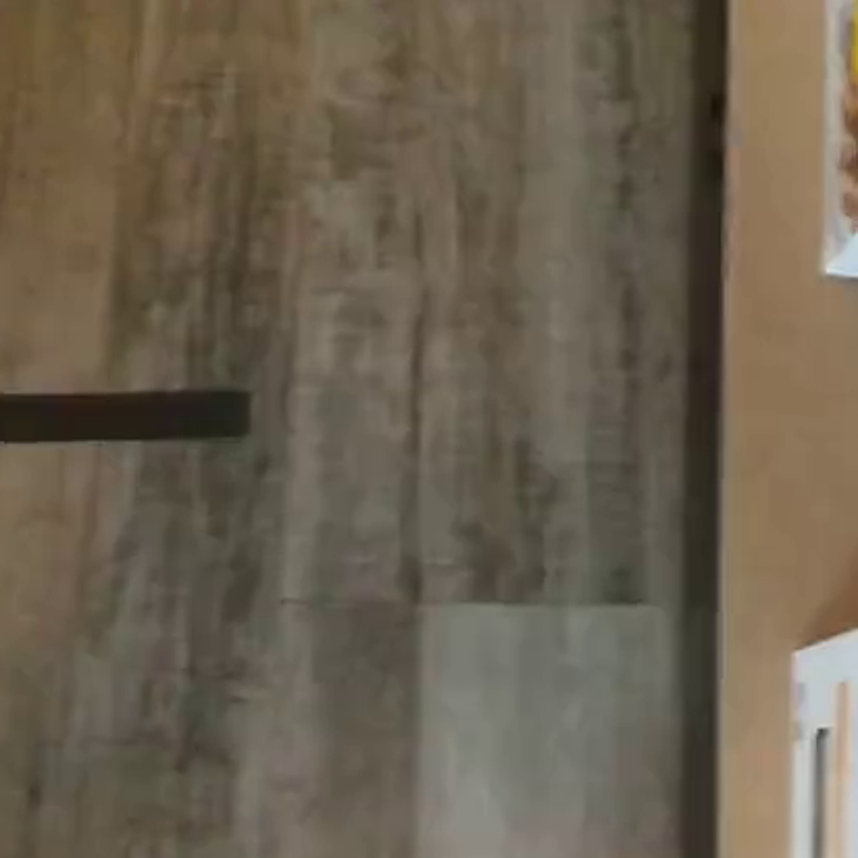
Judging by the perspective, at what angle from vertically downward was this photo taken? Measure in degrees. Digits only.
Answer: 15
